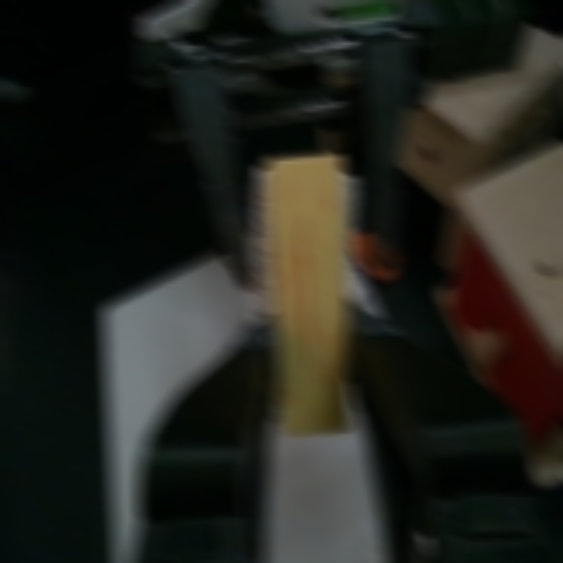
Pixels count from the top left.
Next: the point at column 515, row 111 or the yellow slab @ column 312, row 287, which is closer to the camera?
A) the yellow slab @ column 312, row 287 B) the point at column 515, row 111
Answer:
A
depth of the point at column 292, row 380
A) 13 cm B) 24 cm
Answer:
A
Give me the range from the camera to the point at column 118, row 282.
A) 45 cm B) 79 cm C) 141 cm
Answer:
A
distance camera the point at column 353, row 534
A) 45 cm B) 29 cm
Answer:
B
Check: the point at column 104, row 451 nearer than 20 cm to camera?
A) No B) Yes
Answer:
A
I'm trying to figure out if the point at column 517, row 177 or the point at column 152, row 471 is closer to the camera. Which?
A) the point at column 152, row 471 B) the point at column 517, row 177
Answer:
A
